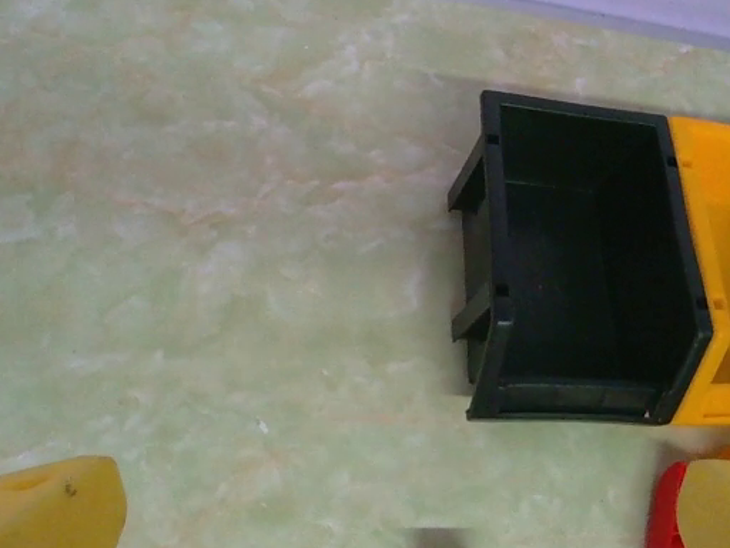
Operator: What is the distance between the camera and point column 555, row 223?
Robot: approximately 38.3 centimetres
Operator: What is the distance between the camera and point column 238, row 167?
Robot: approximately 36.7 centimetres
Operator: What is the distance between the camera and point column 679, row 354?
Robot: approximately 29.4 centimetres
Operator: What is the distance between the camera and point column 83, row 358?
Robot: approximately 31.0 centimetres
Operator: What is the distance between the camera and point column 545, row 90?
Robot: approximately 43.2 centimetres
